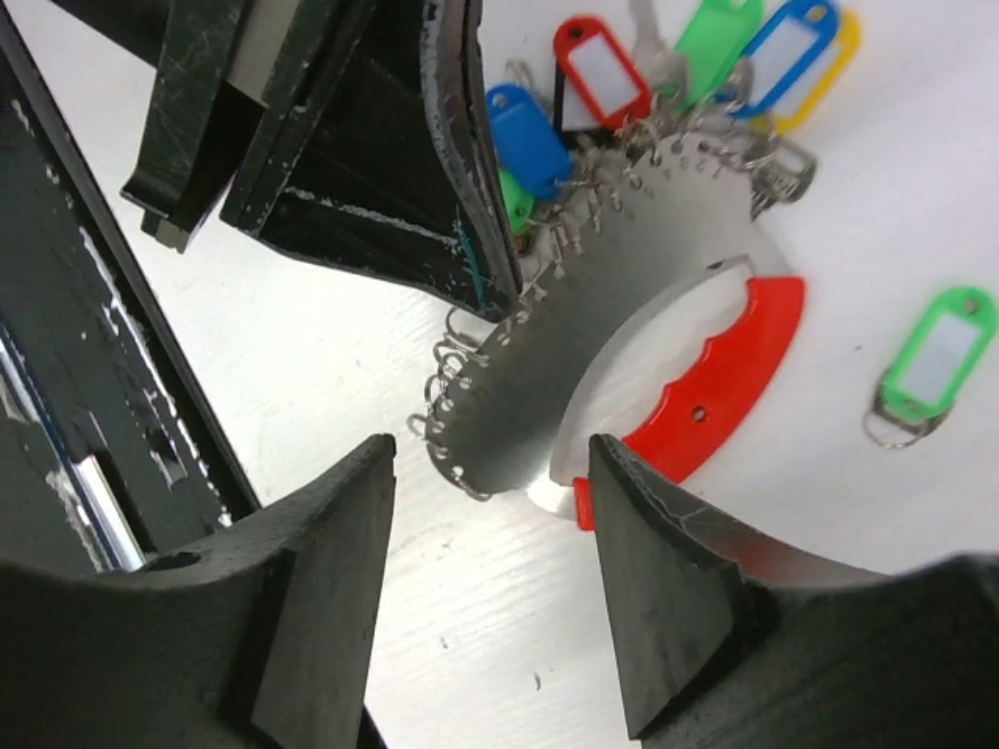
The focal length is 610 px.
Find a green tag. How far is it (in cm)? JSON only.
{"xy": [723, 27], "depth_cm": 21.6}
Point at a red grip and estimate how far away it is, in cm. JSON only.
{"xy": [703, 406], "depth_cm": 21.7}
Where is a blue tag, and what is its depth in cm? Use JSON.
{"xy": [533, 152], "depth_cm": 22.3}
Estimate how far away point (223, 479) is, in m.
0.259
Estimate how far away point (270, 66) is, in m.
0.106
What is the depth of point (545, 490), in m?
0.226
